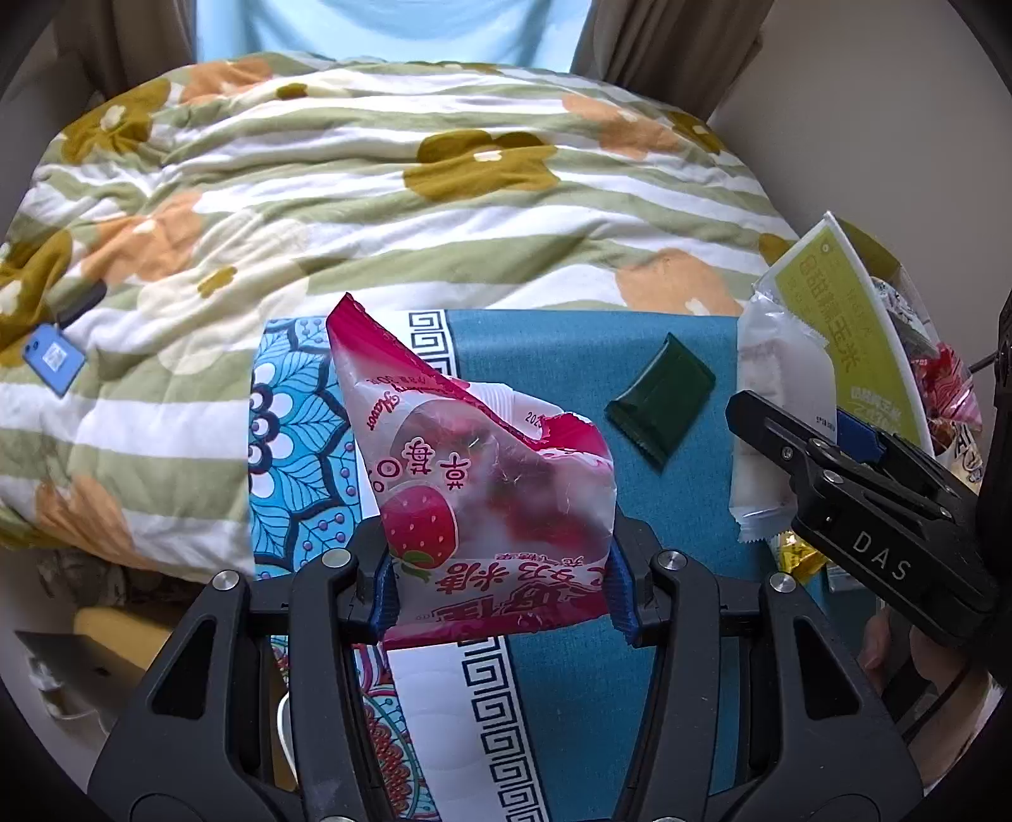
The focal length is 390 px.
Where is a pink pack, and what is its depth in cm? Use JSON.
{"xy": [497, 520], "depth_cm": 8.6}
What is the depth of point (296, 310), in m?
0.445
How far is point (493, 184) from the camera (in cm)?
57.6
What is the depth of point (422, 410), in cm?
8.5
